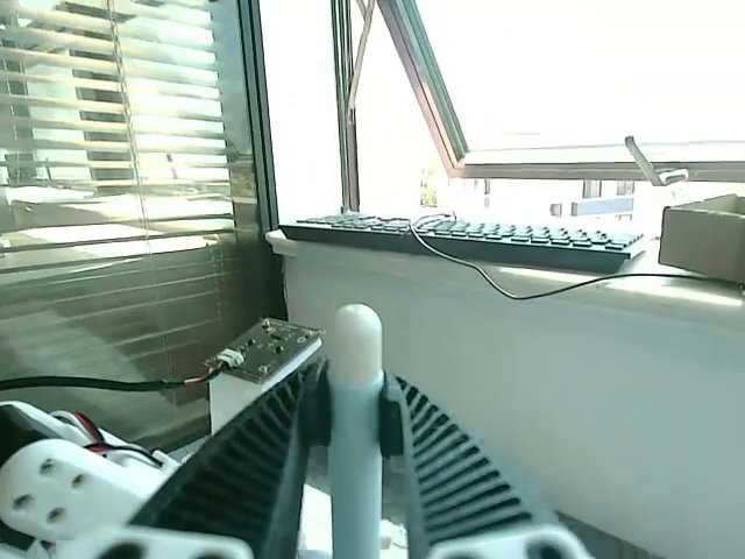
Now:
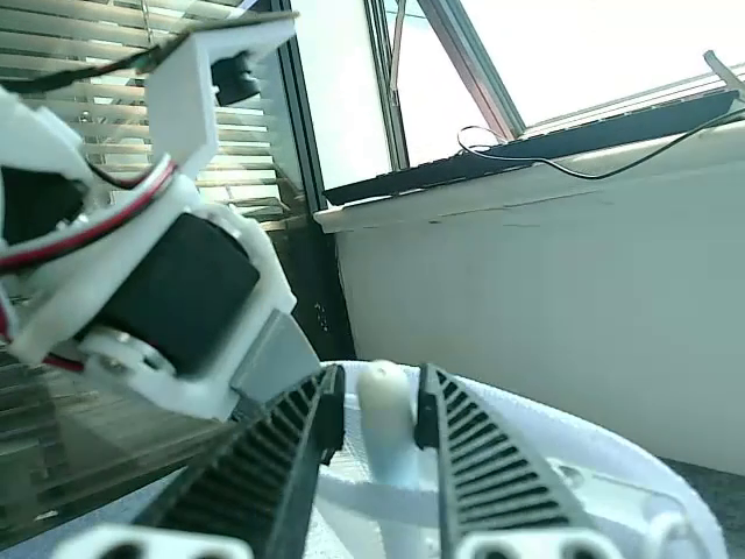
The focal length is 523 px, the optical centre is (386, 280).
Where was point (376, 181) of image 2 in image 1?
[329, 228]
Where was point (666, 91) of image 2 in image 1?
[593, 151]
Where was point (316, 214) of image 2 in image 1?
[267, 235]
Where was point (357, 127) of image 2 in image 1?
[313, 144]
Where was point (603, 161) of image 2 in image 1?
[523, 280]
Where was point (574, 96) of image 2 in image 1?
[515, 134]
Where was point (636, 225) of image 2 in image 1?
[541, 327]
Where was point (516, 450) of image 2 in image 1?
on the gripper
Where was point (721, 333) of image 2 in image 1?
[590, 423]
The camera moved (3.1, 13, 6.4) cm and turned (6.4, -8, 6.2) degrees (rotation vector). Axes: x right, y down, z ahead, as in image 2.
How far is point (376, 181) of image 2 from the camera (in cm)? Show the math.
Same point in image 1: (329, 228)
Lens distortion: small
Corrected for the turn = (329, 228) rotated by (-6.4, 8, -6.2) degrees = (400, 289)
Disparity in y = 289 - 181 = 108 px
Pixels from centre = 289 - 280 = 9 px
Depth = (focal length * move down - pixels from centre * move ahead) / disparity = (523 * 13 - 9 * 6.4) / 108 = (6799 - 57.6) / 108 = 6741.4 / 108 = 62.4 cm
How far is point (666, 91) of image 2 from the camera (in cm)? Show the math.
Same point in image 1: (593, 151)
Lens distortion: small
Corrected for the turn = (593, 151) rotated by (-6.4, 8, -6.2) degrees = (663, 179)
Disparity in y = 179 - 91 = 88 px
Pixels from centre = 179 - 280 = -101 px
Depth = (focal length * move down - pixels from centre * move ahead) / disparity = (523 * 13 - (-101) * 6.4) / 88 = (6799 - (-646.4)) / 88 = 7445.4 / 88 = 84.6 cm
